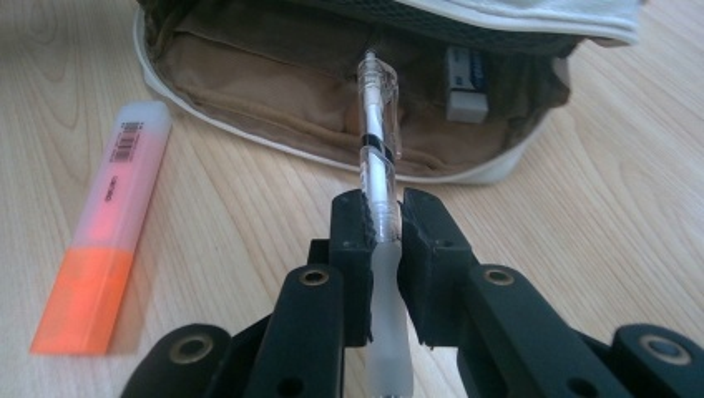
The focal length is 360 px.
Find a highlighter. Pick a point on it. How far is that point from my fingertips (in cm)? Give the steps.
Where the fingertips would meet: pixel (380, 219), depth: about 11.2 cm
Highlighter: pixel (103, 224), depth: about 14.8 cm
Ahead = object depth - fingertip depth = 14.8 - 11.2 = 3.6 cm
Right of the fingertips: about -11.1 cm
Down from the fingertips: about 0.4 cm
Straight-line distance = sqrt(ahead^2 + right^2 + down^2) = sqrt(3.6^2 + (-11.1)^2 + 0.4^2) = 11.7 cm
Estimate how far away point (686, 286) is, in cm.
14.9
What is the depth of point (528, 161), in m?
0.18
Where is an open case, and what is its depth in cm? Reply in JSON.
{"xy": [332, 92], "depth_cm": 18.1}
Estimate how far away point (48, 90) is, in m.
0.20
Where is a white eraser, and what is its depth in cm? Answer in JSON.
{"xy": [467, 93], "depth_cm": 16.7}
